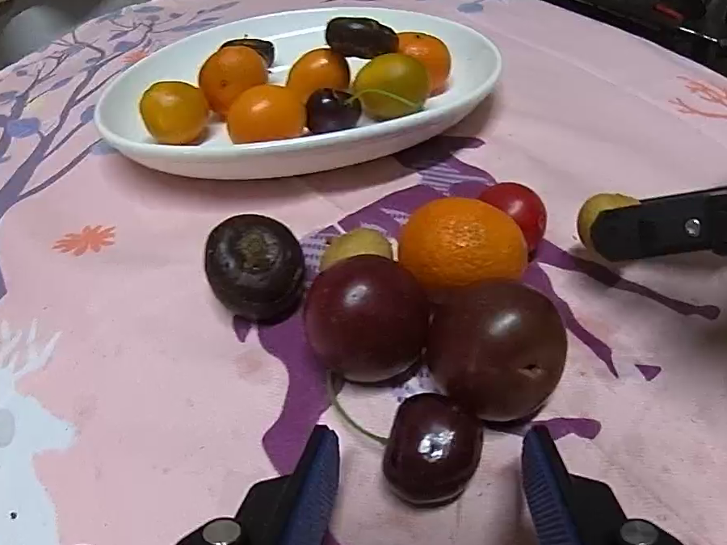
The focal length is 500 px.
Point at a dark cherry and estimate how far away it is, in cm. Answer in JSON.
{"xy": [434, 460], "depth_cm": 12.1}
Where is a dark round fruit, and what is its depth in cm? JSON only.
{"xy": [254, 266], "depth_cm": 16.2}
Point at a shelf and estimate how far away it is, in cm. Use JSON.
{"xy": [627, 6], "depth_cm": 86.8}
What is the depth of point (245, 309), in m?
0.164
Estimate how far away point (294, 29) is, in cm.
35.0
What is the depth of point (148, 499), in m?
0.126
